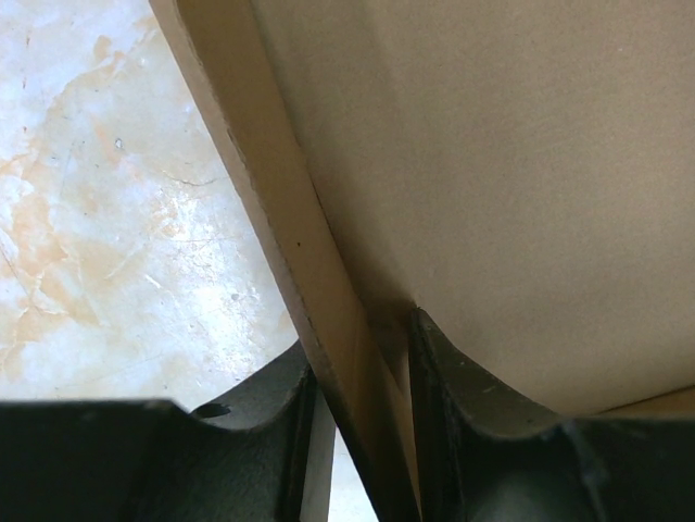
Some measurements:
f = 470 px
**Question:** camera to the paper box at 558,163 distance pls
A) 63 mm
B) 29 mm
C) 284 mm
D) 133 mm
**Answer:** D

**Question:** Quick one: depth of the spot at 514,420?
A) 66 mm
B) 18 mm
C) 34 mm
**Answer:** A

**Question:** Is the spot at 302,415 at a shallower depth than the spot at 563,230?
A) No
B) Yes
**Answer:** B

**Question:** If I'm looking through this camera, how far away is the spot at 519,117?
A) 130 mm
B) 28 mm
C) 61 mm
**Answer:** A

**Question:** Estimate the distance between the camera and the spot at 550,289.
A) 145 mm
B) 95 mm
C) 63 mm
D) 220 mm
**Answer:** A

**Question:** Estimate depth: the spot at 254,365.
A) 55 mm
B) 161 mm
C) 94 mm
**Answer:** B

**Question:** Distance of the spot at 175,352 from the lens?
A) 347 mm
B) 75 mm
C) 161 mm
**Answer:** C

